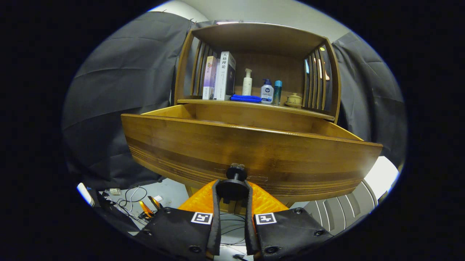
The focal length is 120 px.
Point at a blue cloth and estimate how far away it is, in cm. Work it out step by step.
Position in the image: (246, 98)
Edges: (230, 97), (261, 99)
Apparent span = sqrt((261 - 230)^2 + (99 - 97)^2) = 31 px
Physical span ≈ 13.7 cm
Depth = focal length * physical span / apparent span = 120 * 13.7 / 31 = 53.0 cm
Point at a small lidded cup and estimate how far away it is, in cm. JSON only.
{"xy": [294, 99], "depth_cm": 51.7}
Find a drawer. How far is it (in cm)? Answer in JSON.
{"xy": [250, 156], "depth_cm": 14.4}
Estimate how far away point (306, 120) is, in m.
0.380
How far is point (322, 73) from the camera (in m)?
0.321
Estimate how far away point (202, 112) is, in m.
0.452
